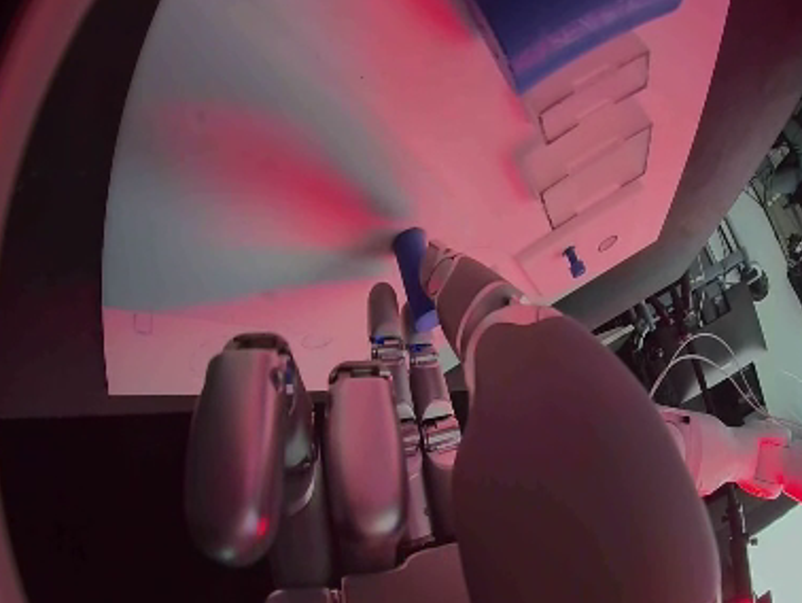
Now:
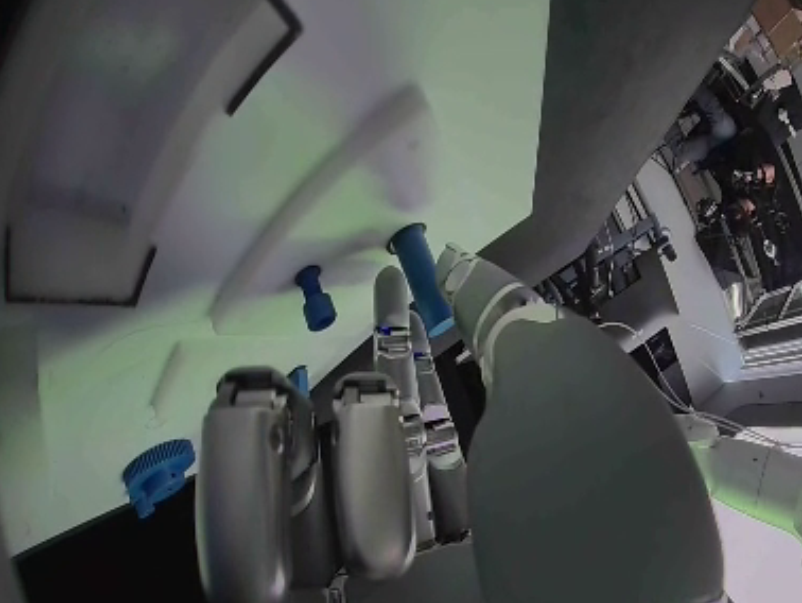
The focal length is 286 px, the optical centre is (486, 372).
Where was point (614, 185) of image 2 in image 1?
[708, 217]
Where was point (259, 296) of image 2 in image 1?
[543, 254]
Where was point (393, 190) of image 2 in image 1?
[613, 219]
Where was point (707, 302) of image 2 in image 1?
[797, 344]
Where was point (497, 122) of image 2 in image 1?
[655, 192]
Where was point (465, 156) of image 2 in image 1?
[639, 206]
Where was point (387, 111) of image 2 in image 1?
[625, 187]
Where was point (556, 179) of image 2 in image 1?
[673, 219]
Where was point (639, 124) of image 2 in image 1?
[725, 184]
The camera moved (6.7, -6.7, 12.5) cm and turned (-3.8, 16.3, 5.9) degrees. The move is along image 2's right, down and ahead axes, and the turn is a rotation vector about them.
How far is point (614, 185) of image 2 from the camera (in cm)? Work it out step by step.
In image 1: (708, 217)
Lens distortion: too large to triangulate
Estimated depth ≈ 28.8 cm
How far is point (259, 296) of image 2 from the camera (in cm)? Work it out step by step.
In image 1: (543, 254)
Lens distortion: too large to triangulate
Estimated depth ≈ 9.4 cm
